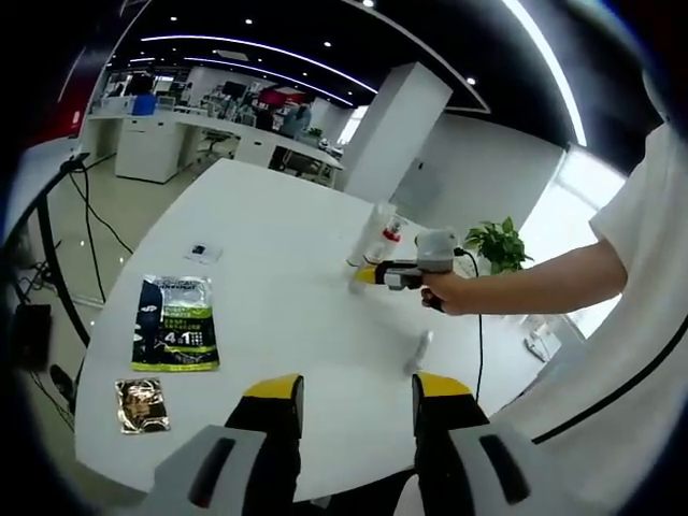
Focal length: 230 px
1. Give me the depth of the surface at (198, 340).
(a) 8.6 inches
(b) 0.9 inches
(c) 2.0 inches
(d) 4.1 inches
a
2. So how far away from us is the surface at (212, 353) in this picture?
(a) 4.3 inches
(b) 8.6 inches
b
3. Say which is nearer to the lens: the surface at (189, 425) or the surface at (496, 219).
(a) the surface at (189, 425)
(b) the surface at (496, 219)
a
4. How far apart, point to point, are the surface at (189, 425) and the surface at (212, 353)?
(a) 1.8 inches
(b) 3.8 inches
b
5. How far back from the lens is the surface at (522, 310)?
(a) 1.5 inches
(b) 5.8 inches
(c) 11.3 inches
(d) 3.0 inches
c
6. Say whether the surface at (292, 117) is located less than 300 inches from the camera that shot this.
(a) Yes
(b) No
a
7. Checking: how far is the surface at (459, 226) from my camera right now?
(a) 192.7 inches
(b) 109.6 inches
b
